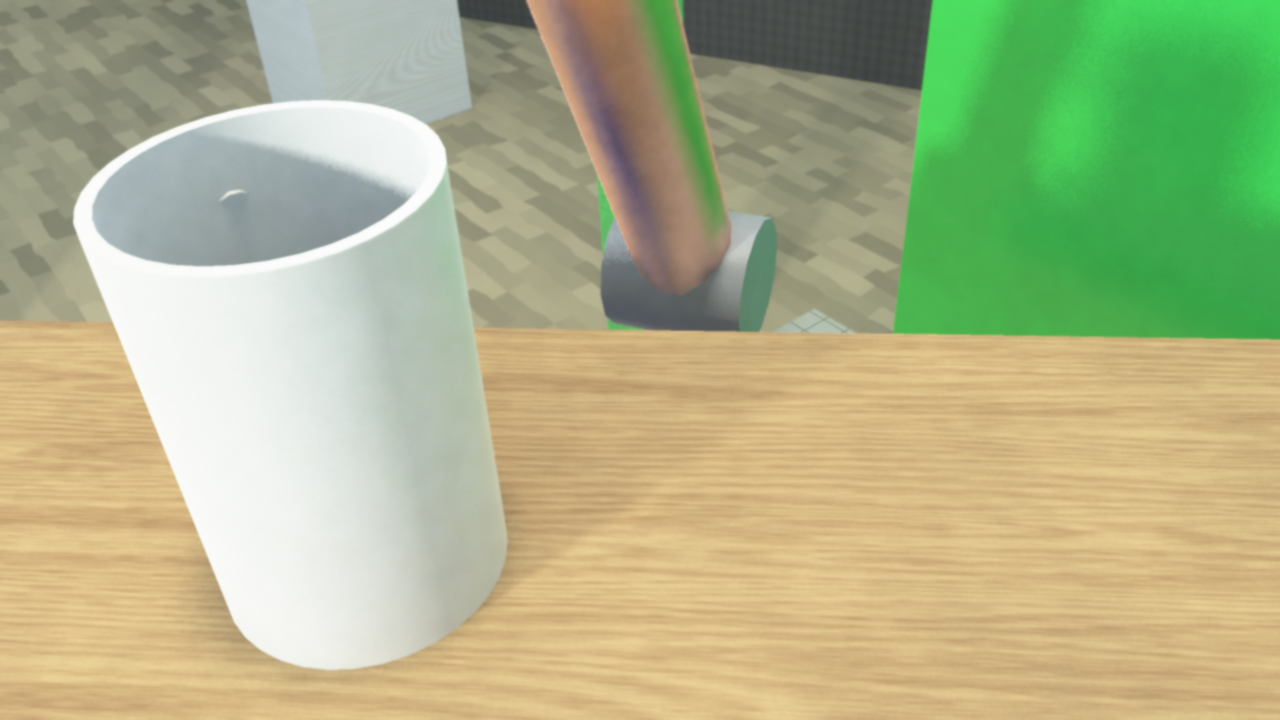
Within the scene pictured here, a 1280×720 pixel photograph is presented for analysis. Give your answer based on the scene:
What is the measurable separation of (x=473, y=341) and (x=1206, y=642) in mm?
177

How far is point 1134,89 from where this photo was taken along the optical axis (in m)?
0.612

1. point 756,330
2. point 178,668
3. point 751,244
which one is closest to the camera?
point 178,668

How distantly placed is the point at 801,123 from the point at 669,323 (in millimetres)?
2384

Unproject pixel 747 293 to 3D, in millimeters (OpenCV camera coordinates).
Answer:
(47, -29, 485)

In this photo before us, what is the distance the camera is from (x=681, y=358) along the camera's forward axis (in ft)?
1.122

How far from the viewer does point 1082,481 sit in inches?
11.53

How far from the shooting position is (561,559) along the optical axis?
279 mm

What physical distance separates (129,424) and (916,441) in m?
0.227

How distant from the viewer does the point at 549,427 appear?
0.319 meters

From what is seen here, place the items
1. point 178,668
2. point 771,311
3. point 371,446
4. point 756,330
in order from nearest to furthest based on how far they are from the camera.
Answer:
1. point 371,446
2. point 178,668
3. point 756,330
4. point 771,311

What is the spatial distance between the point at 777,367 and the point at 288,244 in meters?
0.148

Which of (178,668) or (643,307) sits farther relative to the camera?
(643,307)

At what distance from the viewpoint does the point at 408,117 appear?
23.6 centimetres

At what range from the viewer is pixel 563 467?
30.5cm

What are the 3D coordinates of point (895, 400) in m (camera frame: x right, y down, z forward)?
(0.074, 0.012, 0.322)

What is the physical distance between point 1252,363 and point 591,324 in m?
1.827

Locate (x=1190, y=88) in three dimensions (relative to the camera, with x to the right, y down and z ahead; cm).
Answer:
(29.0, -14.3, 58.6)

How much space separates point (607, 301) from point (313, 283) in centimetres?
31.1

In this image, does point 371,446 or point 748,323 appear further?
point 748,323

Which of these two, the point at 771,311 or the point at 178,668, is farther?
the point at 771,311

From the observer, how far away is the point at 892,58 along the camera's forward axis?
289.0 centimetres

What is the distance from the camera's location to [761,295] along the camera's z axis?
0.512 m
